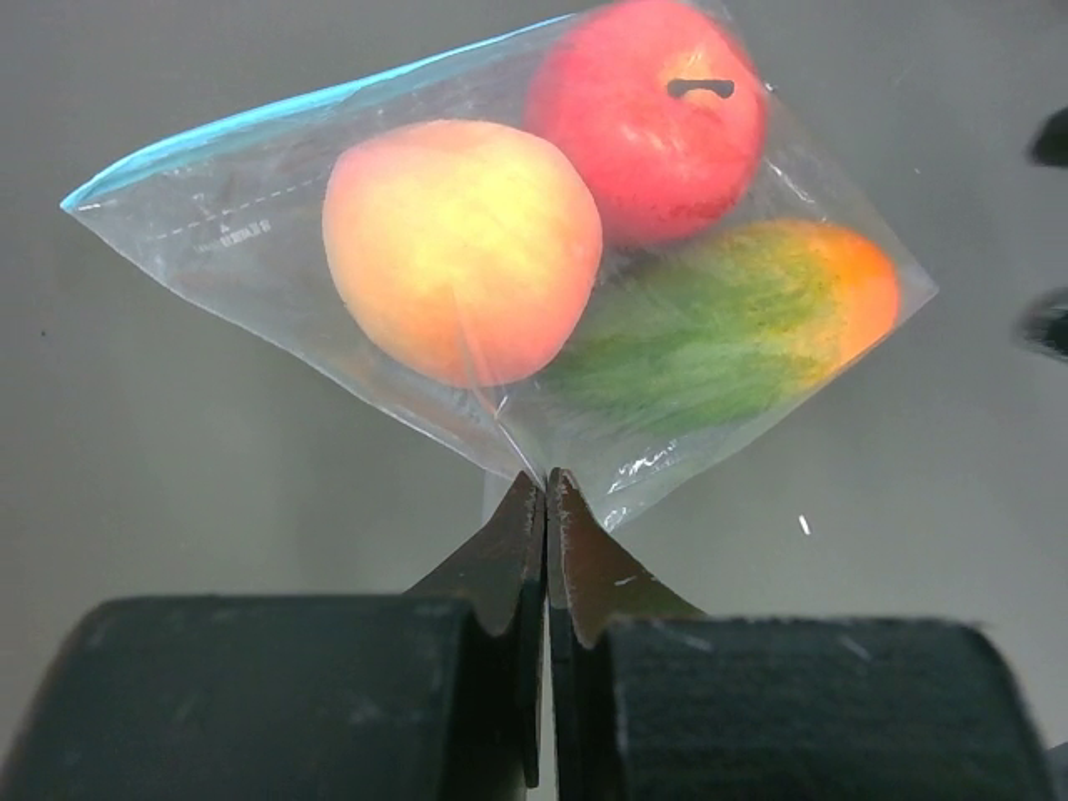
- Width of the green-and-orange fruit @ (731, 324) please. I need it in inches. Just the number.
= 2.2
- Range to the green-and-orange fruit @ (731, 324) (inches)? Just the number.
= 7.7
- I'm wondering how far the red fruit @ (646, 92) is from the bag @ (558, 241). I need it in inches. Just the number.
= 2.3
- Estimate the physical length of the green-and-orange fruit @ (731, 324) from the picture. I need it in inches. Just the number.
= 4.5
